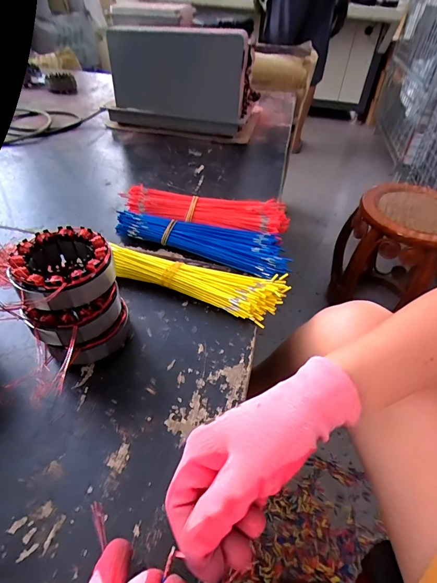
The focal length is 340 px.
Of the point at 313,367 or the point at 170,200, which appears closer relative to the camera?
the point at 313,367

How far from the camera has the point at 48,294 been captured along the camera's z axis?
283 millimetres

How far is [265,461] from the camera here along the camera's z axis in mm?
200

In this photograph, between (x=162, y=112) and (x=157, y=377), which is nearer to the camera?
(x=157, y=377)

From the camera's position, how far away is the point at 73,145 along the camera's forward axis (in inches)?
29.81

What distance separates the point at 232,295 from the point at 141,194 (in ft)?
0.843

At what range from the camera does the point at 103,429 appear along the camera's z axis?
0.310 metres

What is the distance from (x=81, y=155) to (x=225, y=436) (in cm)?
70.0

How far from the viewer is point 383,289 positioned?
1.333 metres

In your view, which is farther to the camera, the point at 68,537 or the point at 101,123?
the point at 101,123

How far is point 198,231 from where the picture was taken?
0.498 metres

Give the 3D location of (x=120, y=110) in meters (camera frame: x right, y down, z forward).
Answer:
(-0.234, -0.434, 0.826)

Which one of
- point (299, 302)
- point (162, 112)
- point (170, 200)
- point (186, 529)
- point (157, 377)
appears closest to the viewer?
point (186, 529)

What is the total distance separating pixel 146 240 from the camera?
1.627 ft

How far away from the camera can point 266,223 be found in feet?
1.694

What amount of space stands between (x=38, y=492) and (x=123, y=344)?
0.150 meters

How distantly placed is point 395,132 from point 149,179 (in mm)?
1557

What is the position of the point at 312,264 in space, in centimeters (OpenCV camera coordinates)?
(36.3, -10.3, 132.9)

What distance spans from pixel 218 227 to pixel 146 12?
58.7 centimetres

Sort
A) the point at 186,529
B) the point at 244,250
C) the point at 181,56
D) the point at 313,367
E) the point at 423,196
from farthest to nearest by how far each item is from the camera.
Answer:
the point at 423,196 → the point at 181,56 → the point at 244,250 → the point at 313,367 → the point at 186,529

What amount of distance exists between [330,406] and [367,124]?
105.45 inches

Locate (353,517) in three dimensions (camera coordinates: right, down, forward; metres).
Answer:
(0.294, 0.492, 0.752)

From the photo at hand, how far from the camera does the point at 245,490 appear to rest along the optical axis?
0.196m
